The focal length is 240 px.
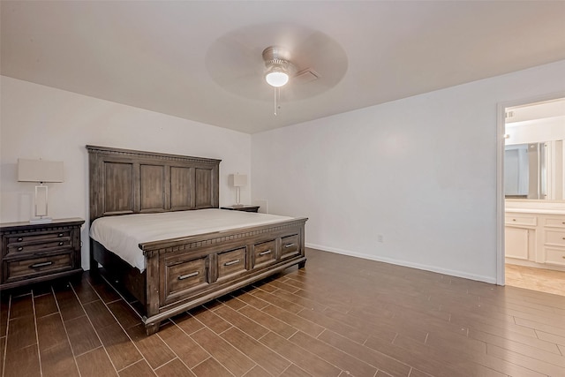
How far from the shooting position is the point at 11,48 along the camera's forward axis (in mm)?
2279

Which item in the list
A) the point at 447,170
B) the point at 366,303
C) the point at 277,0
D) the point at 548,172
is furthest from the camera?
the point at 548,172

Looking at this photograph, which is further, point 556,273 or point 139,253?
point 556,273

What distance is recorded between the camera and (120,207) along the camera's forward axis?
12.2 feet

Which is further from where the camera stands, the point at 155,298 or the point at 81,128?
the point at 81,128

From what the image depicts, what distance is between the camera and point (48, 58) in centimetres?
246

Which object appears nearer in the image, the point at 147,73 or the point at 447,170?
the point at 147,73

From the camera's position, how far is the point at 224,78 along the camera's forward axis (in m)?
2.87

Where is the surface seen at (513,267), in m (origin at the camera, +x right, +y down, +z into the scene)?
(3.56, 1.21, 3.67)

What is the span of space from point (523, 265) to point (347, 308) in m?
3.36

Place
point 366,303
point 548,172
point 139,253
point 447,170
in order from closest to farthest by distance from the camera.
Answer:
point 139,253 < point 366,303 < point 447,170 < point 548,172

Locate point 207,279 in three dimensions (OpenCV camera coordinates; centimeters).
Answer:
(-75, 91, 238)

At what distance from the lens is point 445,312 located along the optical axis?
7.48 feet

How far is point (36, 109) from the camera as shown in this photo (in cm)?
308

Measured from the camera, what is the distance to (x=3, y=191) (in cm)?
289

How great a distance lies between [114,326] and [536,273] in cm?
521

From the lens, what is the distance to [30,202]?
3049 mm

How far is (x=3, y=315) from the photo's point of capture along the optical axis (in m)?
2.19

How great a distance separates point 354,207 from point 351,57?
246 cm

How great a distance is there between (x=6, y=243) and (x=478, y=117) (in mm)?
5660

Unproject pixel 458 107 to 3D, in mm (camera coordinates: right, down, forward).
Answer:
(2350, -1084, 3172)

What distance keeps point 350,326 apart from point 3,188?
4241mm

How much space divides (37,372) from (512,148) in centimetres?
648
